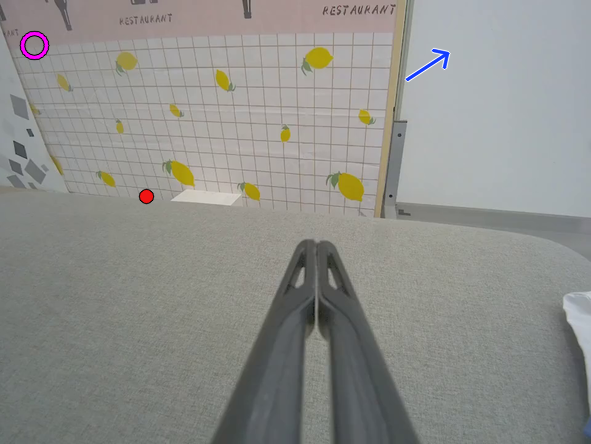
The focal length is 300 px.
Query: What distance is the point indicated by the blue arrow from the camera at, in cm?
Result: 84.9 cm.
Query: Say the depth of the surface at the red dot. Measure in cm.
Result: 118.7 cm.
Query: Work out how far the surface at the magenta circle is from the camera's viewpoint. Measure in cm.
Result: 99.1 cm.
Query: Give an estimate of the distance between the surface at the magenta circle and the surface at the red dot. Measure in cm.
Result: 60.1 cm.
